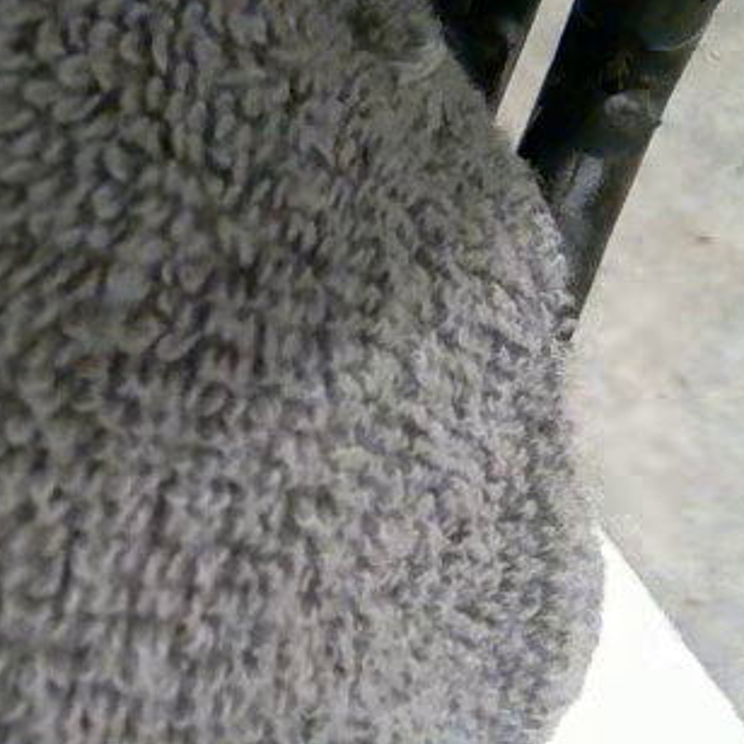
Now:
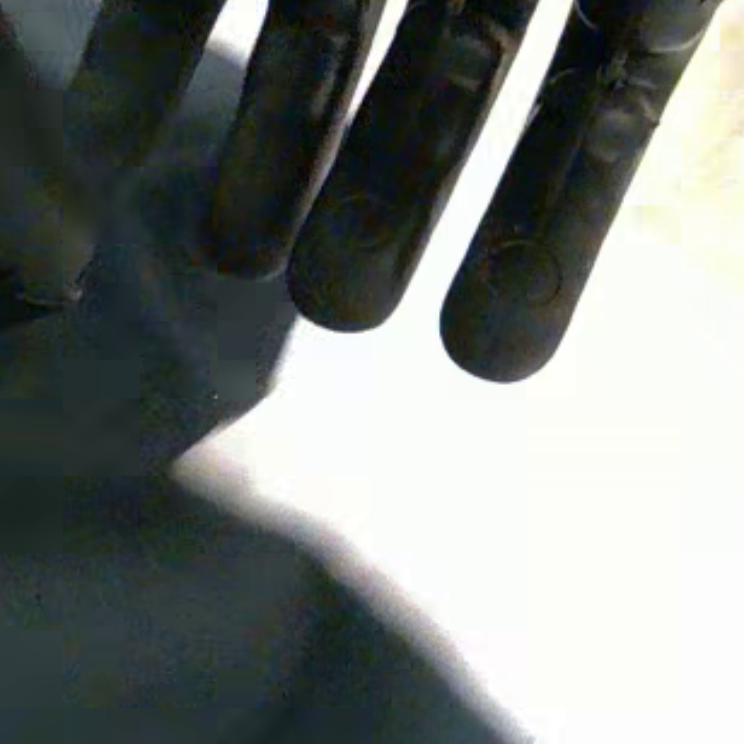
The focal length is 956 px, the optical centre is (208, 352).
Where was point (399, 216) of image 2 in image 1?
moved
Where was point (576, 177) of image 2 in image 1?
moved
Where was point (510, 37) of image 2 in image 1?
on the gripper
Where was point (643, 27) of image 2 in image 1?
on the gripper
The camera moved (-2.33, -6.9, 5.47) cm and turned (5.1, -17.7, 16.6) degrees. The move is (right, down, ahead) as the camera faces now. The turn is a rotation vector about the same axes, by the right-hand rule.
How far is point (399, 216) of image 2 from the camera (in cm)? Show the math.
Same point in image 1: it moved, so can't triangulate
Depth by eye ≈ 12.5 cm
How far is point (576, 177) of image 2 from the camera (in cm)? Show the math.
Same point in image 1: it moved, so can't triangulate
Depth by eye ≈ 11.9 cm
